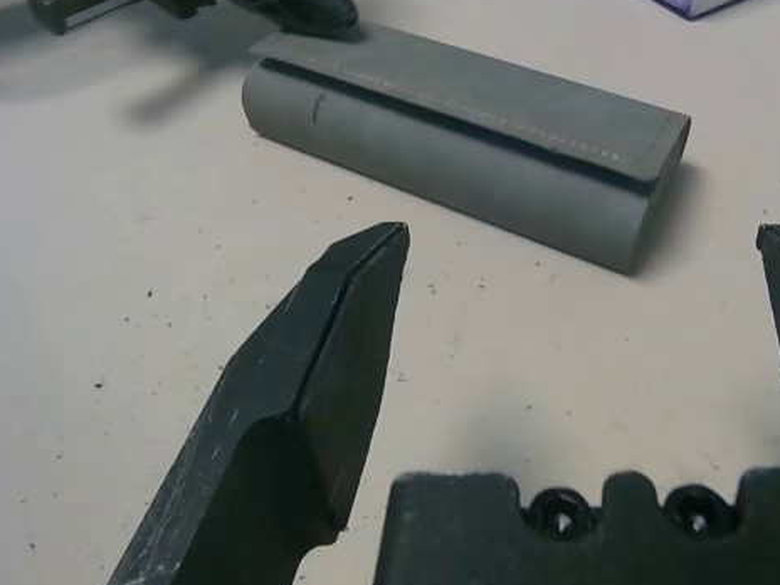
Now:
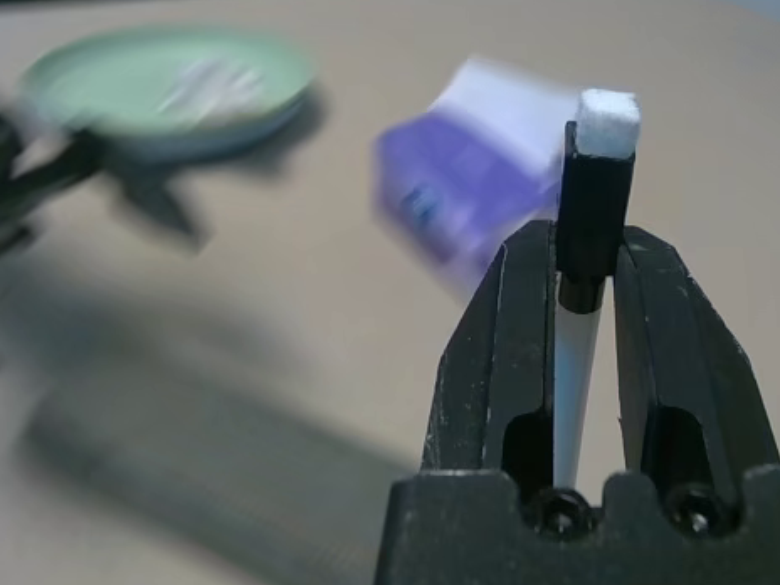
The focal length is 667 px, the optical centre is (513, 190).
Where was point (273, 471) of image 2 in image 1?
[498, 109]
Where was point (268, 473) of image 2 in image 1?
[494, 110]
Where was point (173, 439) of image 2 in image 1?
[391, 84]
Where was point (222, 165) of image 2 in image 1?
out of view
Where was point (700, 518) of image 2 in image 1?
on the gripper
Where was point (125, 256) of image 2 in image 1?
out of view
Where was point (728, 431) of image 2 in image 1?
on the gripper
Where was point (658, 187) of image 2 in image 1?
out of view
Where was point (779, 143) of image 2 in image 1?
out of view
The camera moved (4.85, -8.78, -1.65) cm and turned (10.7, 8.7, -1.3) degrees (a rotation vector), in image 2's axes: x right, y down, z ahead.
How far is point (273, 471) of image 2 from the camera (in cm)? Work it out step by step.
Match in image 1: (498, 109)
Lens distortion: small
Without the rotation = (498, 109) rotated by (-10.7, -8.7, 1.3) degrees = (396, 232)
Disparity in y = 232 - 471 = -239 px
Pixels from centre = 232 - 190 = 42 px
Depth = (focal length · move down - pixels from centre · move ahead) / disparity = (667 · (-8.78) - 42 · (-1.65)) / (-239) = (-5856.26 - (-69.3)) / (-239) = -5786.96 / (-239) = 24.2 cm
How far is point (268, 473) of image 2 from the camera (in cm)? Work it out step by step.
Match in image 1: (494, 110)
Lens distortion: small
Without the rotation = (494, 110) rotated by (-10.7, -8.7, 1.3) degrees = (392, 233)
Disparity in y = 233 - 473 = -240 px
Pixels from centre = 233 - 190 = 43 px
Depth = (focal length · move down - pixels from centre · move ahead) / disparity = (667 · (-8.78) - 43 · (-1.65)) / (-240) = (-5856.26 - (-70.95)) / (-240) = -5785.31 / (-240) = 24.1 cm
